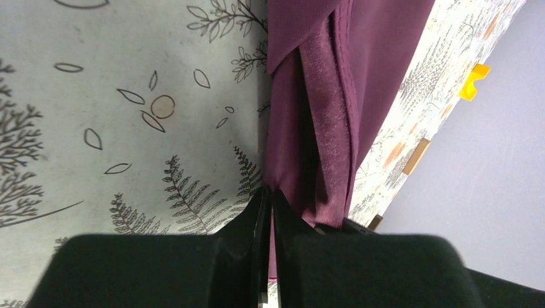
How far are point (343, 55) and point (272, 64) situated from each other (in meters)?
0.025

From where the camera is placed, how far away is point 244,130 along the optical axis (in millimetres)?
111

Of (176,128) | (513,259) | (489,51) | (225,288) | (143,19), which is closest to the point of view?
(225,288)

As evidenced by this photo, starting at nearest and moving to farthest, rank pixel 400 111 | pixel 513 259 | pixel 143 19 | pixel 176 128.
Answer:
1. pixel 143 19
2. pixel 176 128
3. pixel 400 111
4. pixel 513 259

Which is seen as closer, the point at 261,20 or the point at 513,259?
the point at 261,20

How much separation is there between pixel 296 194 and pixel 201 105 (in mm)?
74

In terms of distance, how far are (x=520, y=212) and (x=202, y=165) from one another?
80.6cm

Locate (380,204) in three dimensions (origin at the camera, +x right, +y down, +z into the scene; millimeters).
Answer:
(225, 106, 577)

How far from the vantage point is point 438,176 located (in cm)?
72.1

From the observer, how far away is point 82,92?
0.201 ft

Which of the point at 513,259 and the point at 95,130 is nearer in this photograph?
the point at 95,130

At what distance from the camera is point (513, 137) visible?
63.4cm

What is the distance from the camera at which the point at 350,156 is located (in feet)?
0.391

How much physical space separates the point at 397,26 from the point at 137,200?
0.132 m

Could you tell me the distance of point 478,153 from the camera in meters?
0.670

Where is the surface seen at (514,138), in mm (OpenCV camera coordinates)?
(559, -37, 632)

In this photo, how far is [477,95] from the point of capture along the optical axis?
2.194ft

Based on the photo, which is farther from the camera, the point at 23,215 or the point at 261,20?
the point at 261,20

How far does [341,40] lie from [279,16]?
0.023 meters

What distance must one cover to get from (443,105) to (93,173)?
0.574 meters

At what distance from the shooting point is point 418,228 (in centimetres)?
75.2

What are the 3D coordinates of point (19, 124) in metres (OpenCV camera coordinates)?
(-0.051, -0.006, 0.056)

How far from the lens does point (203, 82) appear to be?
0.276 feet
